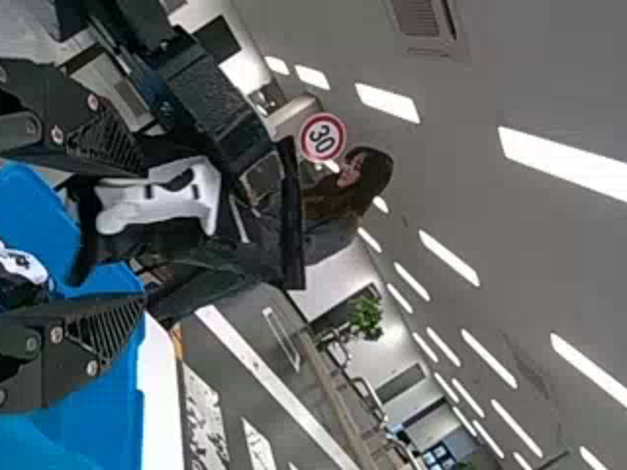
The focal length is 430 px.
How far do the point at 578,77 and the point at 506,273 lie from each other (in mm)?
2445

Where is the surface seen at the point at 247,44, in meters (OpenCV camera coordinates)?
(-1.230, -3.551, 7.786)

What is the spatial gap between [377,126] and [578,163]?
2.927 metres

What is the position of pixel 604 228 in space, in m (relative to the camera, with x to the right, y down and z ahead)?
(1.841, -0.044, 2.827)

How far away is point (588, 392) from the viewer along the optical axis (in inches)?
165.02

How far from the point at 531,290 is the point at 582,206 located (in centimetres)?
143.3

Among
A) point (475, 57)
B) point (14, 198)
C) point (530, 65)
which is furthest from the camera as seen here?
point (475, 57)

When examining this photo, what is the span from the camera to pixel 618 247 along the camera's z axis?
9.250 feet

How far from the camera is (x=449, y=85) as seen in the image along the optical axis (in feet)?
11.122

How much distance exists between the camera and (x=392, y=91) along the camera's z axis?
14.148 ft

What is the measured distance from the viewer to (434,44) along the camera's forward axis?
10.376 feet

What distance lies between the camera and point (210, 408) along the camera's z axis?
2.627 m

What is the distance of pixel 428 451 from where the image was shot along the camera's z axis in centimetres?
820.5

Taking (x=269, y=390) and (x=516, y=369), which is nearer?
(x=269, y=390)

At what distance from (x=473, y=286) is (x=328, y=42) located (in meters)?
3.424

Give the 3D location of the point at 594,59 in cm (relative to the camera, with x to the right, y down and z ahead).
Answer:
(136.3, -85.6, 215.9)

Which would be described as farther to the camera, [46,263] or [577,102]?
[577,102]

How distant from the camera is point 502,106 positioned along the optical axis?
2989 mm

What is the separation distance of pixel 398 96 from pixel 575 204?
196.2 cm

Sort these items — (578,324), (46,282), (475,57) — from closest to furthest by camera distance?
(46,282)
(475,57)
(578,324)

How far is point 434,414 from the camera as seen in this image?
8526mm

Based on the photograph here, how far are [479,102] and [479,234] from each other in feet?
5.442

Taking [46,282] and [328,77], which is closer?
[46,282]
